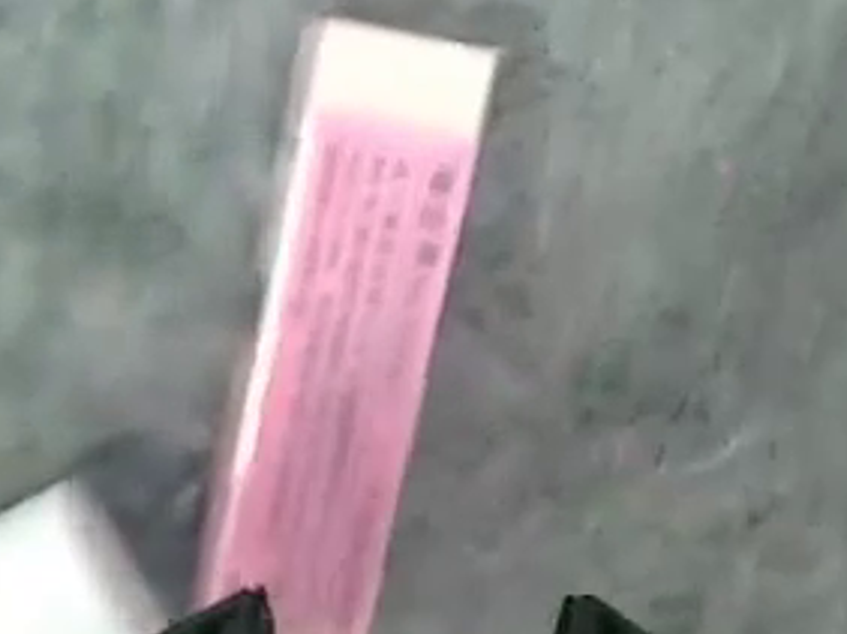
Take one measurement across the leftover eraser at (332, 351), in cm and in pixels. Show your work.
Real span ≈ 1.6 cm
Endpoints: (256, 336), (426, 371)
Span in the image = √((426 − 256)² + (371 − 336)²) = 174 px
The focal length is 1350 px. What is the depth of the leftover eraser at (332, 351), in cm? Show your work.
Depth = focal length × real span ÷ span in the image = 1350 × 1.6 ÷ 174 = 12.4 cm
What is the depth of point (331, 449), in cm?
12.7
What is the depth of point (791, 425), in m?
0.149
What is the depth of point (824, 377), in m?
0.148
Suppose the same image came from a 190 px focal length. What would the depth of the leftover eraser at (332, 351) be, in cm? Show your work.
Depth = focal length × real span ÷ span in the image = 190 × 1.6 ÷ 174 = 1.7 cm
